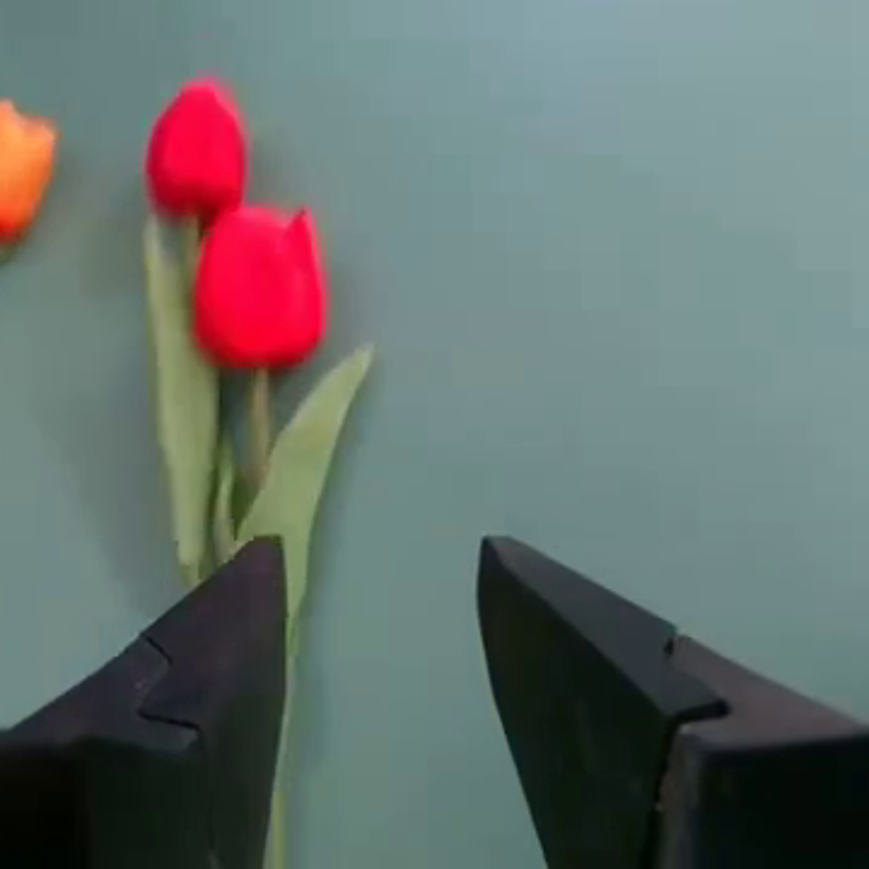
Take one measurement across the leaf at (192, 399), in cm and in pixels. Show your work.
Physical size ≈ 1.7 cm
Opposite edges: (155, 403), (217, 397)
Size in pixels = √((217 - 155)² + (403 - 397)²) = 62 px
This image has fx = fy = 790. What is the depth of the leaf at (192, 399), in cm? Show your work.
Distance = focal length × physical size / size in pixels = 790 × 1.7 / 62 = 21.7 cm
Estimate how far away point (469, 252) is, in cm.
22.5
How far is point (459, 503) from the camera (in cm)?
19.4
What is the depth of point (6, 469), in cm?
23.6
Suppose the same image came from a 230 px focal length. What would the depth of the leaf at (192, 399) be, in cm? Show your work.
Distance = focal length × physical size / size in pixels = 230 × 1.7 / 62 = 6.3 cm
